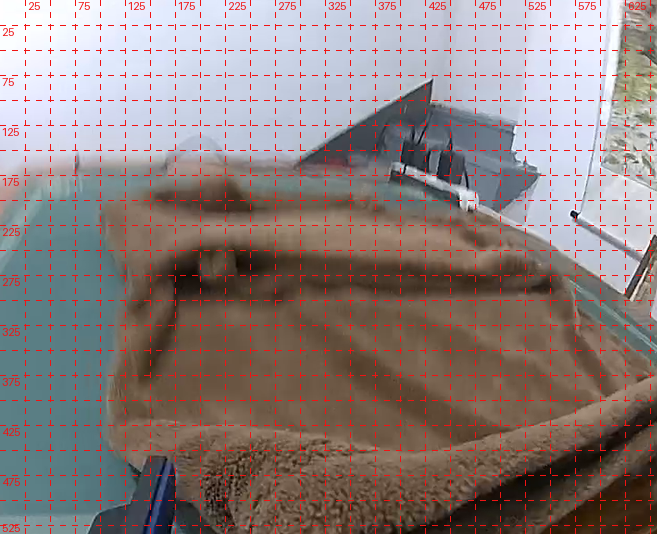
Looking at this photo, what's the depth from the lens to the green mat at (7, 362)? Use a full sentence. The estimated depth of the green mat at (7, 362) from the camera is 0.9 feet.
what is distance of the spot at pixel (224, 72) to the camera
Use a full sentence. Judging by eye, the spot at pixel (224, 72) is 7.1 feet from the camera.
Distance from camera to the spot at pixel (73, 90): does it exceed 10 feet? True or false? false
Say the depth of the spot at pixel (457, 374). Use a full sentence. The camera sees the spot at pixel (457, 374) at a depth of 1.0 feet.
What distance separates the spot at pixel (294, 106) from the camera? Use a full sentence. Judging by eye, the spot at pixel (294, 106) is 7.7 feet from the camera.
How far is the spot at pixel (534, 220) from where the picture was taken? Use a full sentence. The spot at pixel (534, 220) appears at a camera distance of 6.2 feet.
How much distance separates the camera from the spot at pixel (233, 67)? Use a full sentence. The image puts the spot at pixel (233, 67) at a depth of 7.1 feet.
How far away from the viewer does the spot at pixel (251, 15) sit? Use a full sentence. The depth at the spot at pixel (251, 15) is 6.9 feet.
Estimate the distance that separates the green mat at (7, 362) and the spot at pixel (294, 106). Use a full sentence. The real-world distance between the green mat at (7, 362) and the spot at pixel (294, 106) is approximately 7.4 feet.
